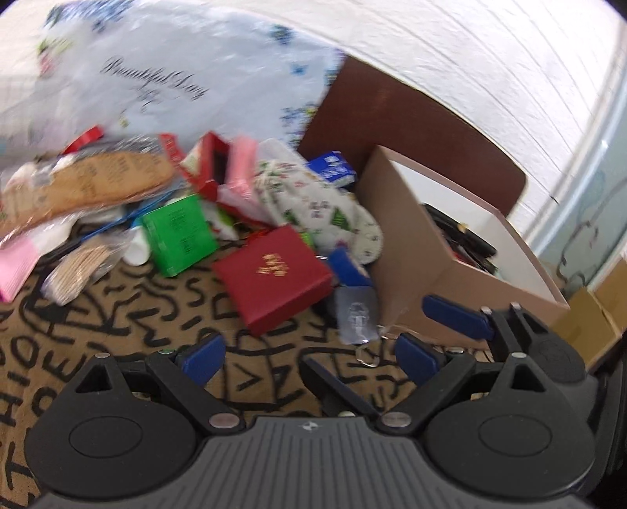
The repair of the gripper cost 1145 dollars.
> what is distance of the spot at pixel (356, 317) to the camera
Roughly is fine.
About 0.28 m.
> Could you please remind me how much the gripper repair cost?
1145 dollars
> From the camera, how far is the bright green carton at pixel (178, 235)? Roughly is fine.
Around 0.24 m.
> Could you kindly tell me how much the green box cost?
I can't tell its price from the photo.
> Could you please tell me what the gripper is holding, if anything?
The gripper doesn't appear to be holding anything.
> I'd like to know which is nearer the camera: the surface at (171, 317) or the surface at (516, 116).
The surface at (171, 317), by the look of it.
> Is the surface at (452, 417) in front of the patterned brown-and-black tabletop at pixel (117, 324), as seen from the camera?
yep
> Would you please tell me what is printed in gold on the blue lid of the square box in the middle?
That box's lid is red, not blue, with gold-coloured characters.
